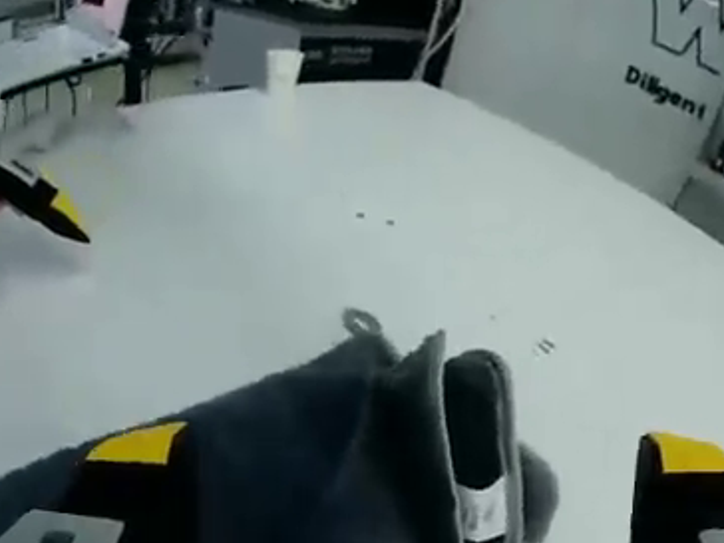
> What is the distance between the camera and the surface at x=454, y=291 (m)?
The camera is 0.371 meters from the surface at x=454, y=291.
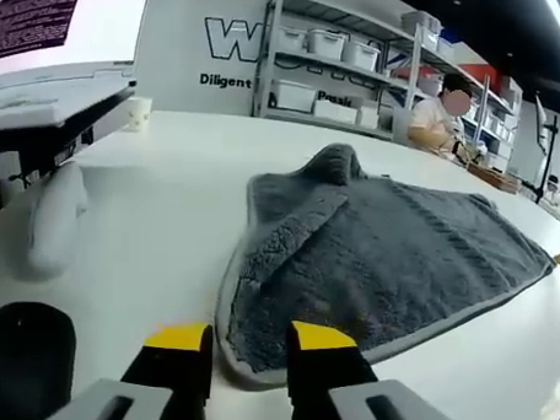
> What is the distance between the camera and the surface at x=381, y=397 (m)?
The camera is 0.054 meters from the surface at x=381, y=397.
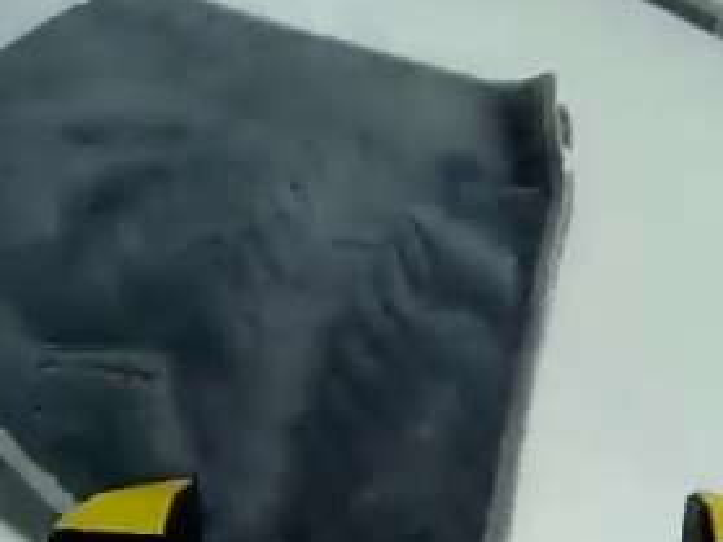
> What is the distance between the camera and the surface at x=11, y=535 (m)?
The camera is 0.122 meters from the surface at x=11, y=535.
